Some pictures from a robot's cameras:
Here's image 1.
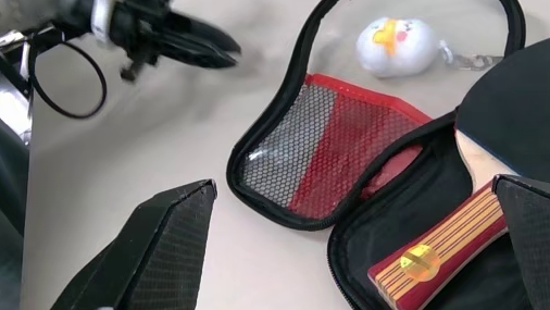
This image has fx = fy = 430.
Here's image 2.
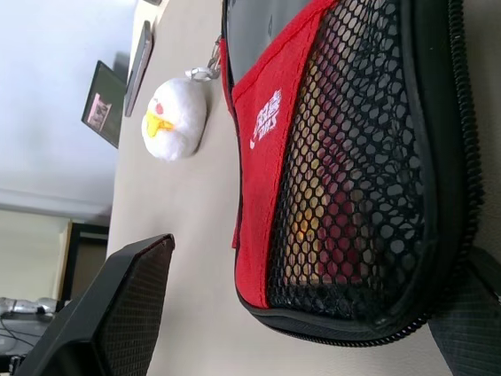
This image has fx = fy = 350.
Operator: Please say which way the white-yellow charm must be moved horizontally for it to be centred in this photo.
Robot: right
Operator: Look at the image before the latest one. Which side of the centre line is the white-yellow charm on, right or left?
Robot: right
